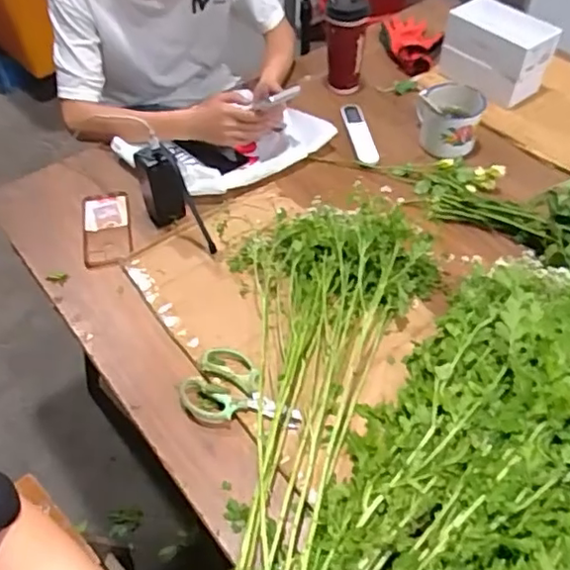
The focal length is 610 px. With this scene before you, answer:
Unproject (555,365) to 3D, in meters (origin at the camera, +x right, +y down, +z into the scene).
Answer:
(0.305, 0.091, 0.682)

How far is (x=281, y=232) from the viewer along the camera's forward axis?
3.042 ft

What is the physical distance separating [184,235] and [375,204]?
320 millimetres

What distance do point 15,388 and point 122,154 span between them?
884 millimetres

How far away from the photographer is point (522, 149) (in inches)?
44.78

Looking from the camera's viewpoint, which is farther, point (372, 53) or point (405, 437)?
point (372, 53)

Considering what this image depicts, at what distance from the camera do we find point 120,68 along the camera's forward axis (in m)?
1.36

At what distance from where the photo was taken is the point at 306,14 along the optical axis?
2.42 m

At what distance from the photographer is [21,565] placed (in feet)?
1.18

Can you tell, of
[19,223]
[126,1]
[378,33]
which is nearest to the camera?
[19,223]

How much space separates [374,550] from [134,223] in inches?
25.85

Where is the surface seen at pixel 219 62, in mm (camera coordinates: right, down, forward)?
(-158, -534, 1455)

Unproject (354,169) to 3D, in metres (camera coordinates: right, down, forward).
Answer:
(0.129, -0.213, 1.116)

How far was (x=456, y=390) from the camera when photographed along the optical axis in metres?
0.72

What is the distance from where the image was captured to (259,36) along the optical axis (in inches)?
53.12

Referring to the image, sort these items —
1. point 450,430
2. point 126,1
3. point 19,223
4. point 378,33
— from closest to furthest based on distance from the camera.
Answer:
point 450,430
point 19,223
point 126,1
point 378,33

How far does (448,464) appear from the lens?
2.204 ft

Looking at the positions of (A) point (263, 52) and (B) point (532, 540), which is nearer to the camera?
(B) point (532, 540)

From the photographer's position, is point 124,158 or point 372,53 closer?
point 124,158

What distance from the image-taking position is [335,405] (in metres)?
0.79

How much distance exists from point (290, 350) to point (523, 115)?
739 mm

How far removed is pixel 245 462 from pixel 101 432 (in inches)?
38.60

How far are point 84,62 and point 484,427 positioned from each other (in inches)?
38.82
